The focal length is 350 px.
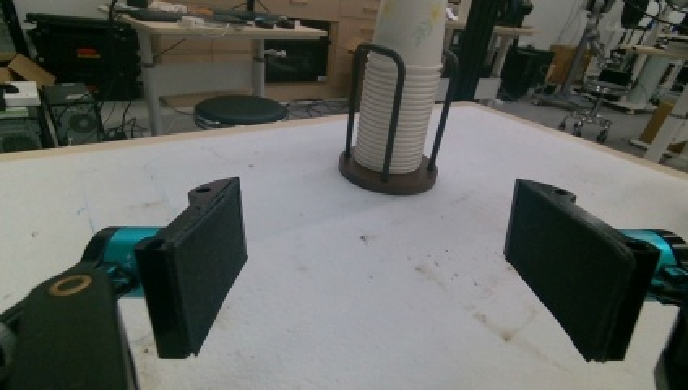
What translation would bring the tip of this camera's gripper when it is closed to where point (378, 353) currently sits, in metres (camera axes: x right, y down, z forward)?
(0.009, 0.078, 0.077)

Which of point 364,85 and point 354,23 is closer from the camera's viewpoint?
point 364,85

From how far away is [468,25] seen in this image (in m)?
1.535

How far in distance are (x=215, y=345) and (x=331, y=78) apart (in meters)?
2.886

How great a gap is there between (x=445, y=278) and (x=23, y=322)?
235 millimetres

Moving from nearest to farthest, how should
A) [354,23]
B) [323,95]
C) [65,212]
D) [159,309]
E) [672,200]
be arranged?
[159,309]
[65,212]
[672,200]
[354,23]
[323,95]

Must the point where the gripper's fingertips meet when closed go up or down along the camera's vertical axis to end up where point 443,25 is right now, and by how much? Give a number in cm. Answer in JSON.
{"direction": "up", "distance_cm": 15.7}

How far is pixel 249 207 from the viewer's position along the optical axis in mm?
302

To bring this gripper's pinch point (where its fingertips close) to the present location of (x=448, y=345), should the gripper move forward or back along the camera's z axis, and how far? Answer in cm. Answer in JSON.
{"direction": "forward", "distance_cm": 8.6}

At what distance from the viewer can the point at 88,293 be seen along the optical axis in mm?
57

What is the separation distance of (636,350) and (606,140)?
338.9 centimetres

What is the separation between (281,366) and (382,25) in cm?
28.2

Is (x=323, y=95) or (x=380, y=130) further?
(x=323, y=95)

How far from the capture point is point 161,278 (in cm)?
6.5

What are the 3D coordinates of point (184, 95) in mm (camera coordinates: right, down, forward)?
(-949, -592, 2079)

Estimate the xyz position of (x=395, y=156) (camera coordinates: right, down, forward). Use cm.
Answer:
(5.1, -3.8, 35.2)

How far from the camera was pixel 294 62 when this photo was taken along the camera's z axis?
8.606ft

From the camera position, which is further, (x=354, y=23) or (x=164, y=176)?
(x=354, y=23)

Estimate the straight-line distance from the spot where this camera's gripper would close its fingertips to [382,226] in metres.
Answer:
0.187

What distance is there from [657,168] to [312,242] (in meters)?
0.553

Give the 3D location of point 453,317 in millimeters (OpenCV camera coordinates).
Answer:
(68, 76, 218)

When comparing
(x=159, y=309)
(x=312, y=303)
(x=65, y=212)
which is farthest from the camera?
(x=65, y=212)

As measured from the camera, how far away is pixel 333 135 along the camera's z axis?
0.472 meters

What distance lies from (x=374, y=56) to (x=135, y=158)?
0.257m

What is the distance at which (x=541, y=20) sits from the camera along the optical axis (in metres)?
3.661

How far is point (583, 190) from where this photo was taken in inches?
16.22

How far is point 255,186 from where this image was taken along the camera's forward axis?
1.096 ft
